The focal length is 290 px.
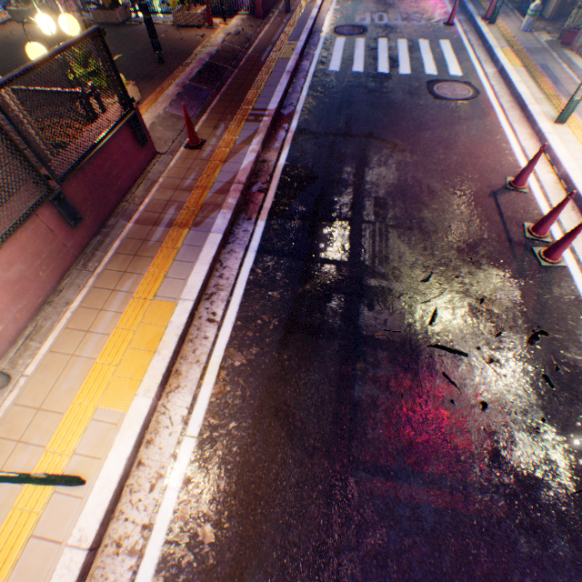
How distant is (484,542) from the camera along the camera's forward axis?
9.18 ft

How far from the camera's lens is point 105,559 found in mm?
2781

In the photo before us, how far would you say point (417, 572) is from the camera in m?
2.69

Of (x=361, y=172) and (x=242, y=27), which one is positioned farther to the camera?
(x=242, y=27)

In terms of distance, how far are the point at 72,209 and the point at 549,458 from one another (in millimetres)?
6903

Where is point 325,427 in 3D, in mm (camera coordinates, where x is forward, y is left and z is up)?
(3404, -399, -1601)

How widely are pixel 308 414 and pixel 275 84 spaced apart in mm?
8909

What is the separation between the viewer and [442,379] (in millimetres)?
3688

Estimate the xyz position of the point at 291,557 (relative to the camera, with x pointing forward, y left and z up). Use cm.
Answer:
(277, 0, -254)

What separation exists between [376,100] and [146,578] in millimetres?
10315

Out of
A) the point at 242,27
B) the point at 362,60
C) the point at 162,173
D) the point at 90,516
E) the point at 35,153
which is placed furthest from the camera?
the point at 242,27

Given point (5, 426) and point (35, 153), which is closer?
point (5, 426)

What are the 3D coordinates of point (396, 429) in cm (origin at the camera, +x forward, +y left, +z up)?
(338, -122, -161)

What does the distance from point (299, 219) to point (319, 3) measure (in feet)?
46.4

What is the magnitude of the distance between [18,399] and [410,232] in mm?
6100

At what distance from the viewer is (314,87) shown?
8664mm

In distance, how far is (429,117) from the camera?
7.48 m

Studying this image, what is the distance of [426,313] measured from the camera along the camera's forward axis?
13.9ft

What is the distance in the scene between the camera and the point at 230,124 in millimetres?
7113

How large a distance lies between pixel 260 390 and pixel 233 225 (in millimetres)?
3044

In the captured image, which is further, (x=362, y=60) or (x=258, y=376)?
(x=362, y=60)

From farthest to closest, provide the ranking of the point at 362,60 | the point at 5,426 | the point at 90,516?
the point at 362,60, the point at 5,426, the point at 90,516

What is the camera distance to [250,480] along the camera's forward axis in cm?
313
